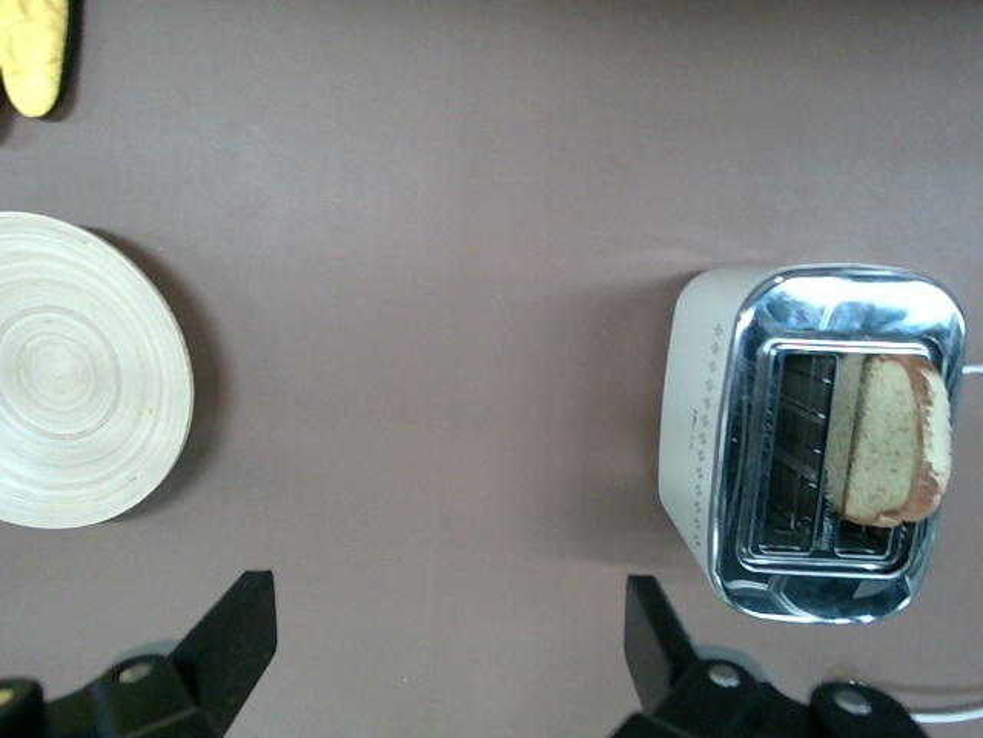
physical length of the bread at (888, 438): 4.2 inches
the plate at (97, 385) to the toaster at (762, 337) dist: 23.5 inches
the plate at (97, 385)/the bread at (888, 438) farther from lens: The plate
